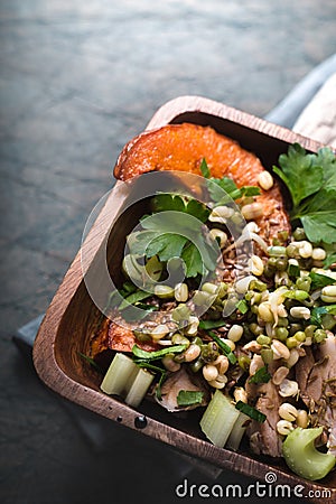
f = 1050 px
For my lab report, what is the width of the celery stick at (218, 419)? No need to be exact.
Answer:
16 mm.
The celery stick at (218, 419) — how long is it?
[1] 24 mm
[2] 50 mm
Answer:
[1]
